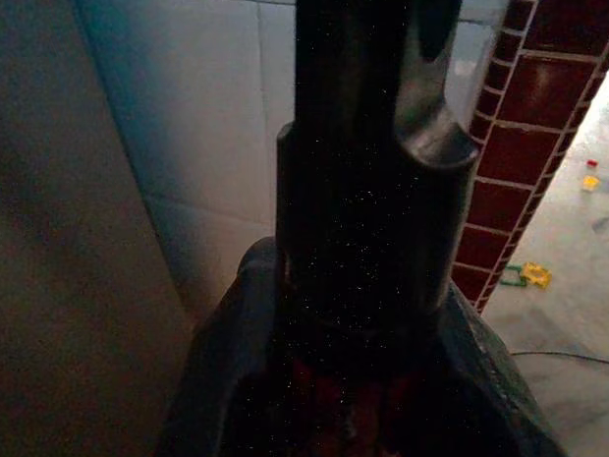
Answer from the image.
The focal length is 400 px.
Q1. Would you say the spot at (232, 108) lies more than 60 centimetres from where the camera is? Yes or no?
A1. No

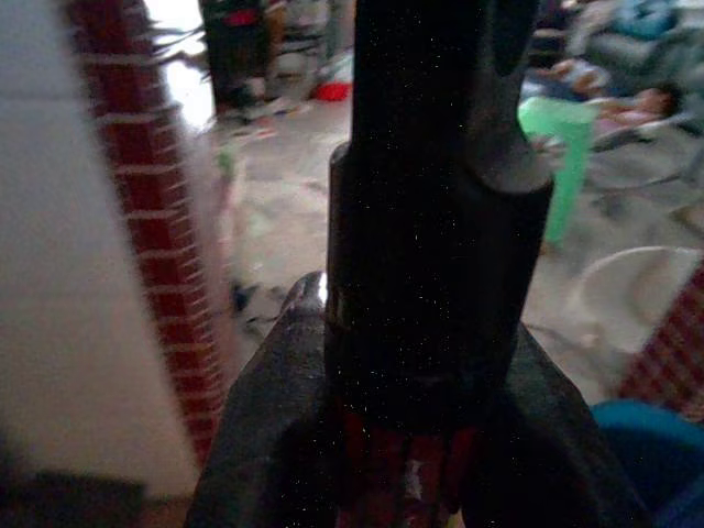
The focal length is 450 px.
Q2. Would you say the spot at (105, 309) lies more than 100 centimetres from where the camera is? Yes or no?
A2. No

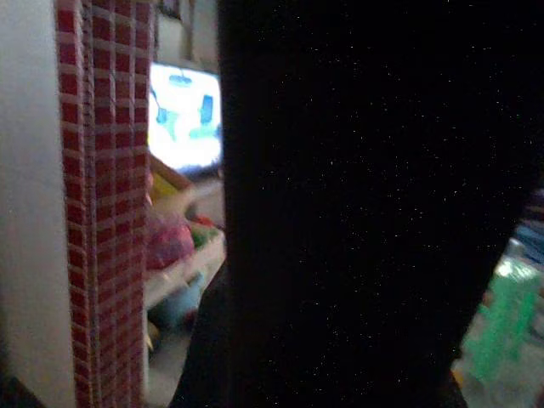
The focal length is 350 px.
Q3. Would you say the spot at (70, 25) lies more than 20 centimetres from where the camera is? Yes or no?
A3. Yes

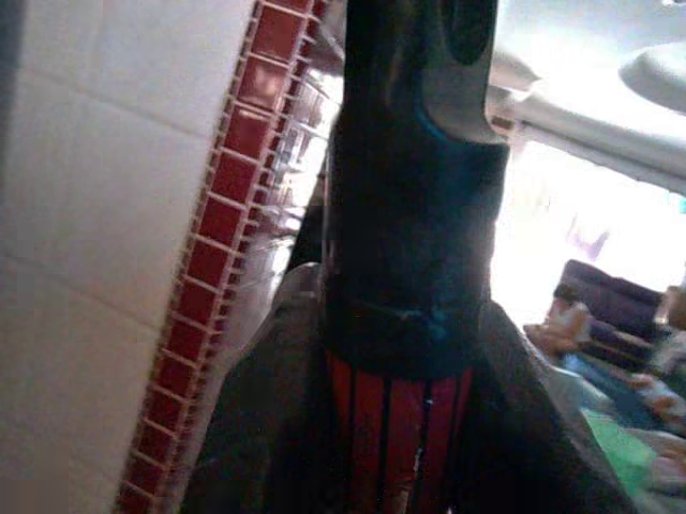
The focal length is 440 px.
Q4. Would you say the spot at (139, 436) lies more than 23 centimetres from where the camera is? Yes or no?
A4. Yes

